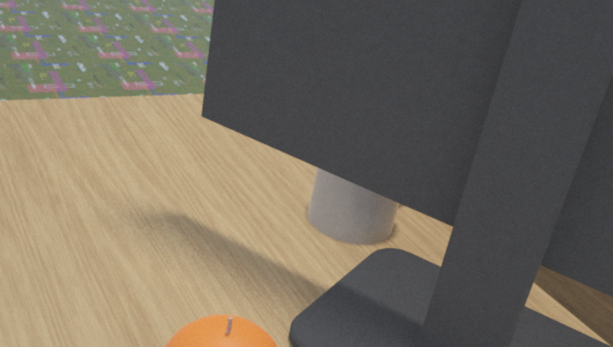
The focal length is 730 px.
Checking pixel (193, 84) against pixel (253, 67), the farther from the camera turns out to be pixel (193, 84).
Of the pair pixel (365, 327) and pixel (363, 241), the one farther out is pixel (363, 241).
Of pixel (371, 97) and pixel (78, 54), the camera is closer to pixel (371, 97).
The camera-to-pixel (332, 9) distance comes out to 49.5 cm.
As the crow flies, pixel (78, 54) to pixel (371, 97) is 234.3 cm.
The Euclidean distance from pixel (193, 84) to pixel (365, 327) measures 213.6 cm.
